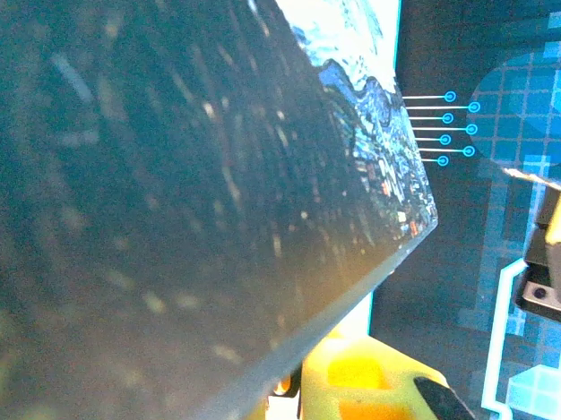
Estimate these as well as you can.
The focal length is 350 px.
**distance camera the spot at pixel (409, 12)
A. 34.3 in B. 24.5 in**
B

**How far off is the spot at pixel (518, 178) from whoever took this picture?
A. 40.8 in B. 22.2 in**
B

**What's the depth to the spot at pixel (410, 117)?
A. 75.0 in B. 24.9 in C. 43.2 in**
B

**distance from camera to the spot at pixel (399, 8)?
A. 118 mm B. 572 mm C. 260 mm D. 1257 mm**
B

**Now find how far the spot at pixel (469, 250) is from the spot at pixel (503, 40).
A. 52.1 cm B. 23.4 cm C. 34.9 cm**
C

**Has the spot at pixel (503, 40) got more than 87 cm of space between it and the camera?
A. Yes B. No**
B

